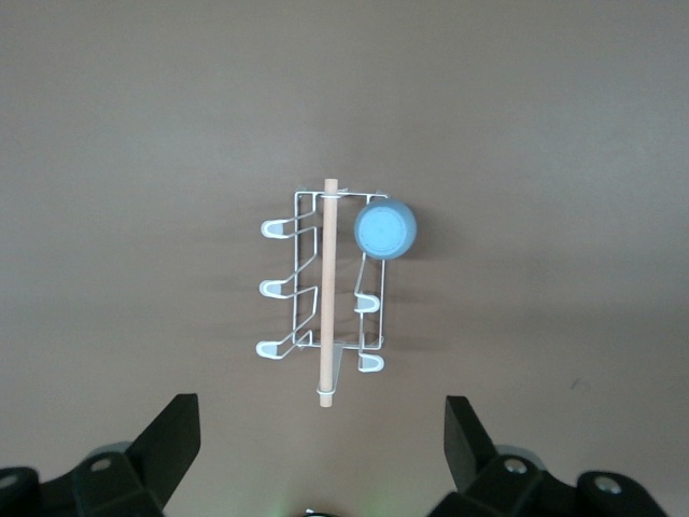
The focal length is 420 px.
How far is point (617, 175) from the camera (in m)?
0.57
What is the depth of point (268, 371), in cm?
65.0
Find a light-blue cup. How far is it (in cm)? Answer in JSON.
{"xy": [385, 223], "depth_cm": 44.0}
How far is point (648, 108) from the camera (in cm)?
55.5
